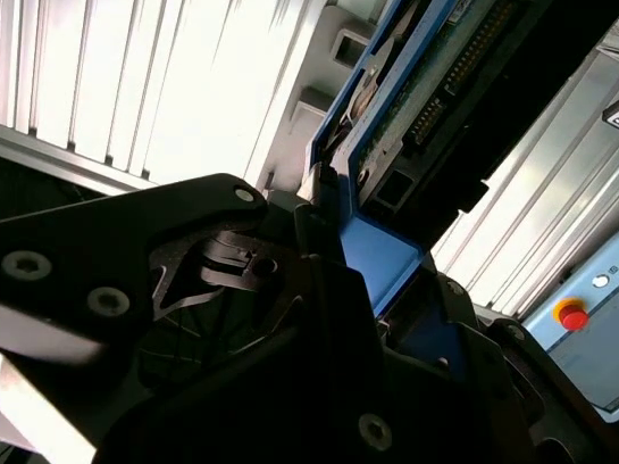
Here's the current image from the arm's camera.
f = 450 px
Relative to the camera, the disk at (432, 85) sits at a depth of 0.125 meters.
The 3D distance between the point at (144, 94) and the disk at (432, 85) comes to 0.395 meters.
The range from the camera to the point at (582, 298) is 0.501 meters.
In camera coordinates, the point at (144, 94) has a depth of 0.453 meters.
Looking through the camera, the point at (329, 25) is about 0.405 meters away.
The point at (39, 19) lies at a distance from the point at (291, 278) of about 0.455 meters.
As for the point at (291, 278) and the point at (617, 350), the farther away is the point at (617, 350).
